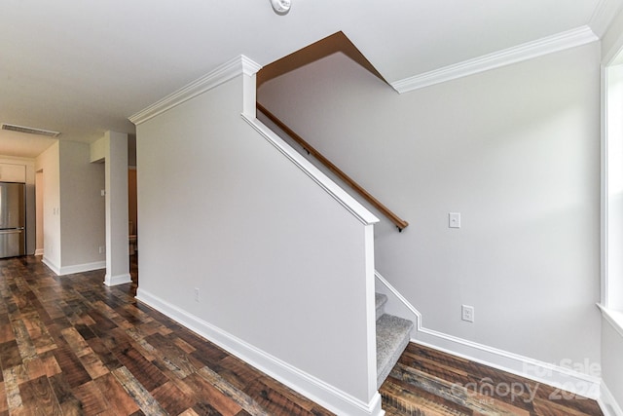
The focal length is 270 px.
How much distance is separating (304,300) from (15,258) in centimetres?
765

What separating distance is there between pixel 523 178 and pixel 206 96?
2641 mm

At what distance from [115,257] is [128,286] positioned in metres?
0.49

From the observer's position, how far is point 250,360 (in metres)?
2.06

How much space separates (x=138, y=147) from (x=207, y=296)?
219 centimetres

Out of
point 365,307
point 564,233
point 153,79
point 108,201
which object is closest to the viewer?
point 365,307

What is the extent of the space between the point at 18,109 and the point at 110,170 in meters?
1.13

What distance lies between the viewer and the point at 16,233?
19.5 ft

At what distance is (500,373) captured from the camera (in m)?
1.92

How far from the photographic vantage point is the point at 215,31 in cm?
175

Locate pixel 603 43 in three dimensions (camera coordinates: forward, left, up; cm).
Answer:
(162, -178, 100)

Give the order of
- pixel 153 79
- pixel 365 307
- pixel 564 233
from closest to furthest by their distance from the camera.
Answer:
pixel 365 307
pixel 564 233
pixel 153 79

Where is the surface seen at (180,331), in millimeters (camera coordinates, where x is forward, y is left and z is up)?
(2539, 1250, -1180)

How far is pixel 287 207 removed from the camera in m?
1.83

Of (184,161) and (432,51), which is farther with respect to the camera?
(184,161)

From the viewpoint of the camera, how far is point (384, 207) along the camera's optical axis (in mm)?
2471

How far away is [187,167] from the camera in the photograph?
2.64 metres

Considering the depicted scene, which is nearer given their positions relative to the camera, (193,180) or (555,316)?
(555,316)

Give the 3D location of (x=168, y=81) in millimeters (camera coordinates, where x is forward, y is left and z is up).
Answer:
(2428, 1301, 1155)

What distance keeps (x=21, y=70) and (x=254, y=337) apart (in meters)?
2.90

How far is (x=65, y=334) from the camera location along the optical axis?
8.12 feet

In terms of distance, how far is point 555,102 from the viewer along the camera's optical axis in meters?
1.77

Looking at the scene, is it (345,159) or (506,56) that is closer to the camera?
(506,56)
